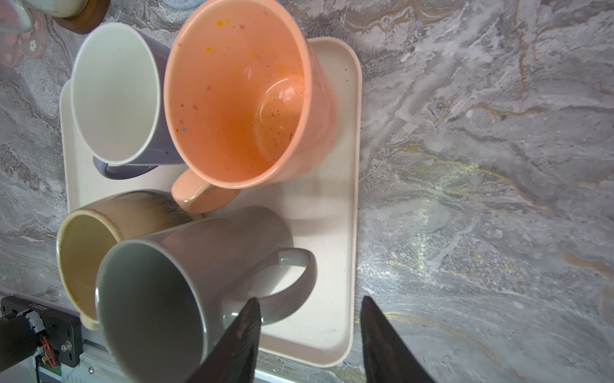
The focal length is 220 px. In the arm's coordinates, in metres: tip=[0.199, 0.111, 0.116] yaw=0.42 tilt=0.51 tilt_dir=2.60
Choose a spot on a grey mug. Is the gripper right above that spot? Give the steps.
Grey mug: pixel (195, 280)
Going straight down, the gripper lands at: (341, 240)
Gap right in the image ≈ -0.055 m
Gap up in the image ≈ 0.008 m (as if seen from straight overhead; perspective puts the point's pixel below the landing spot)
Image right, in the arm's axes = (cos(yaw), sin(yaw)) = (cos(0.42), sin(0.42)) = (0.913, 0.408)
Image up, in the arm's axes = (-sin(yaw), cos(yaw)) = (-0.408, 0.913)
Move = gap right · image right + gap up · image up = -0.055 · (0.913, 0.408) + 0.008 · (-0.408, 0.913) = (-0.053, -0.015) m
Goal = tip + move = (0.199, 0.111) + (-0.053, -0.015) = (0.146, 0.096) m
Distance to move = √((-0.053)² + (-0.015)²) = 0.055 m
Lined up (within 0.02 m)? 0.055 ≥ 0.02, so no
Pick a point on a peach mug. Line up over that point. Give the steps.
Peach mug: pixel (250, 107)
Going straight down, the gripper lands at: (341, 240)
Gap right in the image ≈ -0.076 m
Gap up in the image ≈ 0.110 m
Image right, in the arm's axes = (cos(yaw), sin(yaw)) = (cos(0.42), sin(0.42)) = (0.913, 0.408)
Image up, in the arm's axes = (-sin(yaw), cos(yaw)) = (-0.408, 0.913)
Move = gap right · image right + gap up · image up = -0.076 · (0.913, 0.408) + 0.110 · (-0.408, 0.913) = (-0.114, 0.069) m
Goal = tip + move = (0.199, 0.111) + (-0.114, 0.069) = (0.085, 0.180) m
Distance to move = √((-0.114)² + 0.069²) = 0.133 m
Already lined up (within 0.02 m)? 0.133 ≥ 0.02, so no
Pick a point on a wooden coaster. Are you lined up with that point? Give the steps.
Wooden coaster: pixel (82, 23)
Going straight down, the gripper lands at: (341, 240)
Gap right in the image ≈ -0.316 m
Gap up in the image ≈ 0.229 m
Image right, in the arm's axes = (cos(yaw), sin(yaw)) = (cos(0.42), sin(0.42)) = (0.913, 0.408)
Image up, in the arm's axes = (-sin(yaw), cos(yaw)) = (-0.408, 0.913)
Move = gap right · image right + gap up · image up = -0.316 · (0.913, 0.408) + 0.229 · (-0.408, 0.913) = (-0.382, 0.080) m
Goal = tip + move = (0.199, 0.111) + (-0.382, 0.080) = (-0.183, 0.191) m
Distance to move = √((-0.382)² + 0.080²) = 0.390 m
Lined up (within 0.02 m)? 0.390 ≥ 0.02, so no
